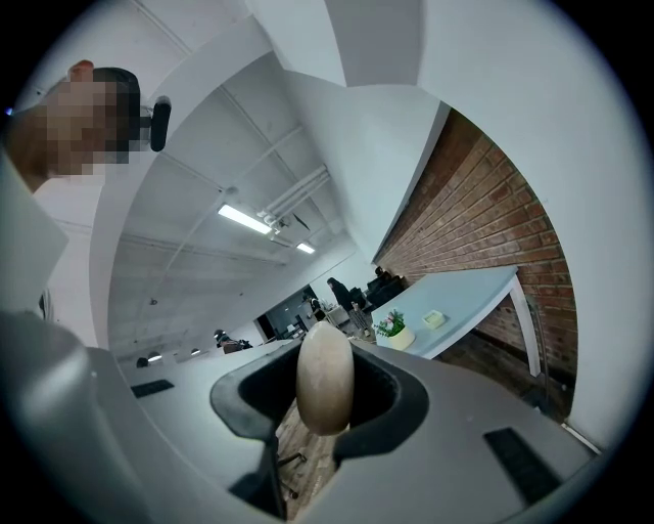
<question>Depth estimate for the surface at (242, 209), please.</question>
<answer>2.15m.</answer>
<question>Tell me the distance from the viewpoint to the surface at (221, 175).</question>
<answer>1.77m.</answer>
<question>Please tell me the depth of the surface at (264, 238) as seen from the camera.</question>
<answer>3.86m.</answer>
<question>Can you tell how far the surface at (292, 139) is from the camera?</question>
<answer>1.71m.</answer>
